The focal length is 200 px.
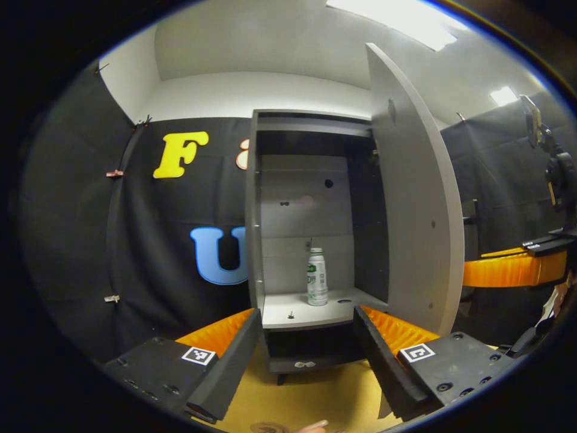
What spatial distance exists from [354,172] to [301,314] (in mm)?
598

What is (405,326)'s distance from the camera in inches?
3.68

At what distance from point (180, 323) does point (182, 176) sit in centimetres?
87.9

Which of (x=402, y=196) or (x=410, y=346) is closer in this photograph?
(x=410, y=346)

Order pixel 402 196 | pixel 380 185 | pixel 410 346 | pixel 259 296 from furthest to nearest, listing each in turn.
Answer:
pixel 380 185
pixel 259 296
pixel 402 196
pixel 410 346

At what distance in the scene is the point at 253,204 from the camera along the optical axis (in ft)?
1.461

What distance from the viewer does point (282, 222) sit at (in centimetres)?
72.1

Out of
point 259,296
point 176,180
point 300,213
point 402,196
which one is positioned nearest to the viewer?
point 402,196

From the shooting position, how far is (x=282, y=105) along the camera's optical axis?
1220 mm

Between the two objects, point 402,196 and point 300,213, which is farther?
point 300,213

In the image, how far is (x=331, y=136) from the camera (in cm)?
55.4

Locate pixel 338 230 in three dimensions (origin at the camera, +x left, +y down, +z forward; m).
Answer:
(-0.194, 0.063, 0.732)

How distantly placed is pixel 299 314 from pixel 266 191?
0.509m

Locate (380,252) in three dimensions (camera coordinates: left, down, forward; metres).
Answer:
(-0.271, 0.122, 0.511)

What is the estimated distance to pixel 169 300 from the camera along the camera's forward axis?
0.759 meters

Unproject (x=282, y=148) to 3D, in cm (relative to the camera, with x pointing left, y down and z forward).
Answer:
(2.7, -29.2, 68.4)

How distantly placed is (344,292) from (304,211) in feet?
1.248

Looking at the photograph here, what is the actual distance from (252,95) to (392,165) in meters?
1.309

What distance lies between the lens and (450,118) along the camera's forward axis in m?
1.645

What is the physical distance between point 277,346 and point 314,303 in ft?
0.842

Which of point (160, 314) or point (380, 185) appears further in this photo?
point (160, 314)

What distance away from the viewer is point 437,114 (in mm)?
1677

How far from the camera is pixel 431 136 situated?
0.863 ft
